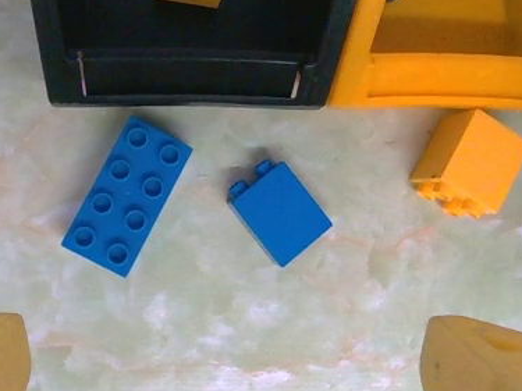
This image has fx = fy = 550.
Looking at the gripper, you'd find the short blue brick at (279, 212) off to the right in this shot.
Which way the short blue brick at (279, 212) moves to reach the long blue brick at (125, 195), left or right in the image: left.
